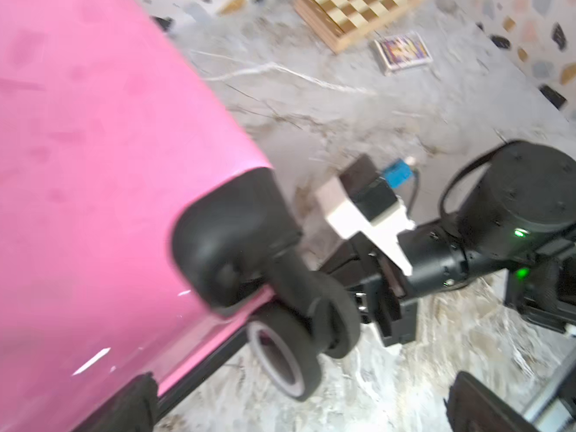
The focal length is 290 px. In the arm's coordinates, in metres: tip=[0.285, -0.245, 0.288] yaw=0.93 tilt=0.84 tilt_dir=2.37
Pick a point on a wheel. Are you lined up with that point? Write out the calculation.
Wheel: at (281, 344)
Going straight down, the gripper lands at: (271, 351)
Error right in the picture ≈ -0.004 m
Error up in the picture ≈ 0.011 m
Picture right, in the arm's axes = (cos(yaw), sin(yaw)) = (cos(0.93), sin(0.93)) = (0.598, 0.802)
Picture up, in the arm's axes = (-sin(yaw), cos(yaw)) = (-0.802, 0.598)
Move = error right * picture right + error up * picture up = -0.004 * (0.598, 0.802) + 0.011 * (-0.802, 0.598) = (-0.011, 0.003) m
Target = tip + move = (0.285, -0.245) + (-0.011, 0.003) = (0.274, -0.242) m
Distance to move = sqrt((-0.011)^2 + 0.003^2) = 0.011 m
Lined up (within 0.02 m)? 0.011 < 0.02, so yes
